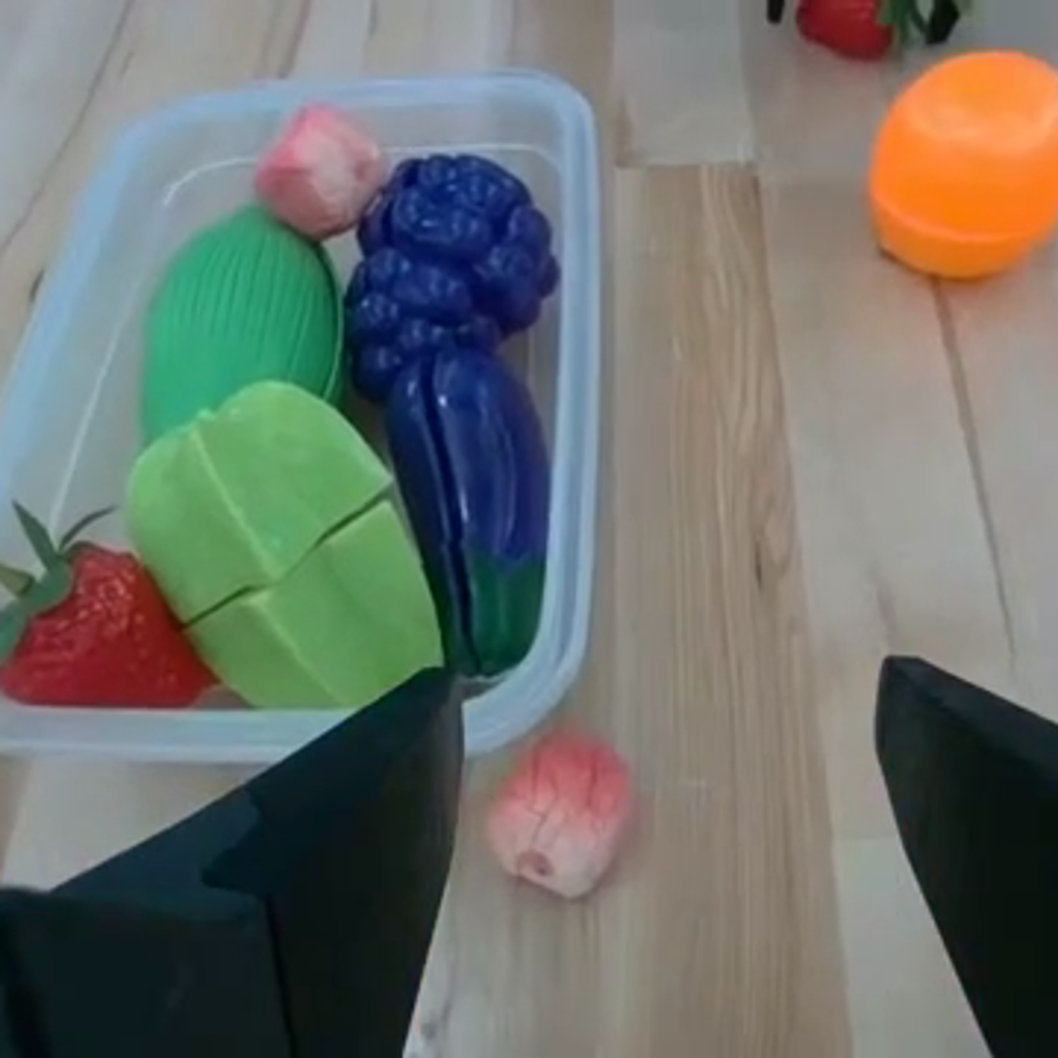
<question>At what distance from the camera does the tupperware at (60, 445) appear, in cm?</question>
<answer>19.6</answer>
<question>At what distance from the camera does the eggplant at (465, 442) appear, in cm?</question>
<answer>20.4</answer>
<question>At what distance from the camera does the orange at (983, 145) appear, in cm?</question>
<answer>22.8</answer>
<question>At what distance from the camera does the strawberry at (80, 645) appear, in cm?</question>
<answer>16.5</answer>
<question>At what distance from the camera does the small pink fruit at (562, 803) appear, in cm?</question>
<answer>17.8</answer>
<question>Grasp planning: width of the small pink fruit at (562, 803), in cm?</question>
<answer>2.4</answer>
